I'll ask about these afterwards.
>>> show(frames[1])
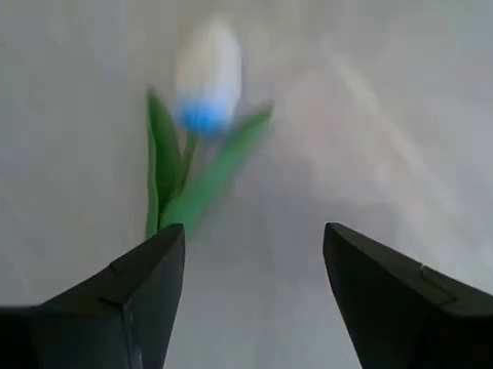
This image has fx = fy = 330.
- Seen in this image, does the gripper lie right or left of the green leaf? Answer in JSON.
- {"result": "right"}
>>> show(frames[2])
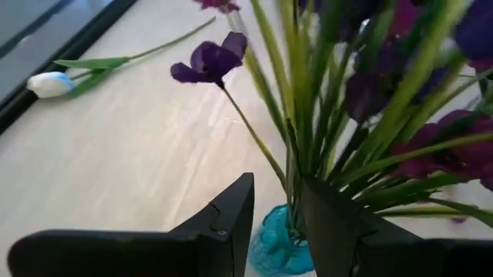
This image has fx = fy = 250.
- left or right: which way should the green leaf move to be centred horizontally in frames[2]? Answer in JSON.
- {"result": "right"}
